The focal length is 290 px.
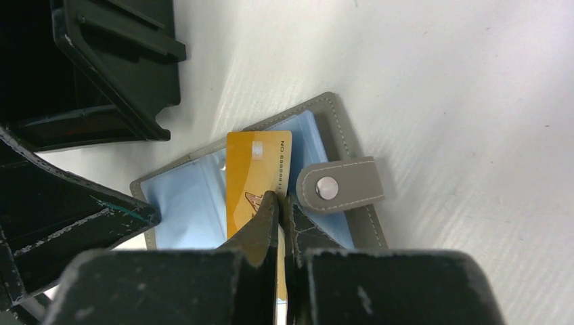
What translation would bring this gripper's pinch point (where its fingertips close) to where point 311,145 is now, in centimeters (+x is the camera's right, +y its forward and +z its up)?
(1.5, 0.8, 2.7)

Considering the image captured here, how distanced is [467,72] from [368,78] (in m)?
0.045

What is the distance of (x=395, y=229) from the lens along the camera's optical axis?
151 millimetres

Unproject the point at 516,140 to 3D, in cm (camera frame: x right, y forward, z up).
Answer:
(10.4, 13.0, 1.0)

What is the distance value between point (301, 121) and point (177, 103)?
8.9 cm

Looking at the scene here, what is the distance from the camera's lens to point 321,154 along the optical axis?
15.6 centimetres

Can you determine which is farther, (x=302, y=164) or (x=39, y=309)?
(x=39, y=309)

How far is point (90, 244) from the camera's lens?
0.553ft

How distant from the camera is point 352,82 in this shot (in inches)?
6.09

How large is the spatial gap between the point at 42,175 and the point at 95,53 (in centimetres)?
6.7

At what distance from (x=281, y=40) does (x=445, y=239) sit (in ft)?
0.450

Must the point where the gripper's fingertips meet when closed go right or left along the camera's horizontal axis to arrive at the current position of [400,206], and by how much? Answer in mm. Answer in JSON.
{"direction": "right", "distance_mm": 60}

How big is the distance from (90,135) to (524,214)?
240 millimetres

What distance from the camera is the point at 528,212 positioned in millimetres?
130

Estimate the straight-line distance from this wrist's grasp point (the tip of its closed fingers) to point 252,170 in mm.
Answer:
26

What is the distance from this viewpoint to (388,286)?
1.24 inches

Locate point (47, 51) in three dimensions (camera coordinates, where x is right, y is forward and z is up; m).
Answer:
(-0.169, 0.206, 0.080)

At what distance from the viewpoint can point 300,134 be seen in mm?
160

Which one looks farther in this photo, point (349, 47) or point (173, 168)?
point (173, 168)

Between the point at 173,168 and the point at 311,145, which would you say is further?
the point at 173,168

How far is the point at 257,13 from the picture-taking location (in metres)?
0.173

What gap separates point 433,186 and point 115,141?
7.23 inches

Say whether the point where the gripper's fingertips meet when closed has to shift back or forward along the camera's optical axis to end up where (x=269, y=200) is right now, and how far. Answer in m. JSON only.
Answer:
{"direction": "back", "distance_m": 0.023}

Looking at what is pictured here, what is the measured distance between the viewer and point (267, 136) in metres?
0.158

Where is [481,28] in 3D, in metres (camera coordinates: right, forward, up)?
(0.090, 0.133, 0.062)

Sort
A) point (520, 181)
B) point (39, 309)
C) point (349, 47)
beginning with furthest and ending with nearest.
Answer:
point (39, 309) → point (349, 47) → point (520, 181)

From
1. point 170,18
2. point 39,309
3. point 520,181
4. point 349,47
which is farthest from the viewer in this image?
point 39,309
